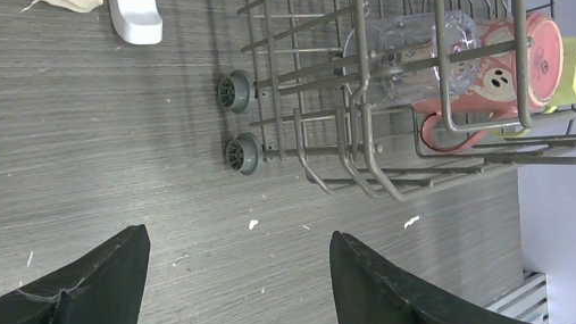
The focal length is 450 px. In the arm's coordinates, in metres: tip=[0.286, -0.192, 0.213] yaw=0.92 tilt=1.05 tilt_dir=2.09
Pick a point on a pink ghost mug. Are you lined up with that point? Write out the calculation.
Pink ghost mug: at (492, 93)
Going straight down, the gripper lands at: (80, 219)
Error right in the image ≈ 0.319 m
Error up in the image ≈ 0.114 m
Image right, in the arm's axes = (cos(yaw), sin(yaw)) = (cos(0.92), sin(0.92)) = (0.606, 0.796)
Image up, in the arm's axes = (-sin(yaw), cos(yaw)) = (-0.796, 0.606)
Move = error right × image right + error up × image up = 0.319 × (0.606, 0.796) + 0.114 × (-0.796, 0.606) = (0.103, 0.323) m
Goal = tip + move = (0.286, -0.192) + (0.103, 0.323) = (0.389, 0.131) m
Distance to move = √(0.103² + 0.323²) = 0.339 m
Lined up (within 0.02 m)? 0.339 ≥ 0.02, so no
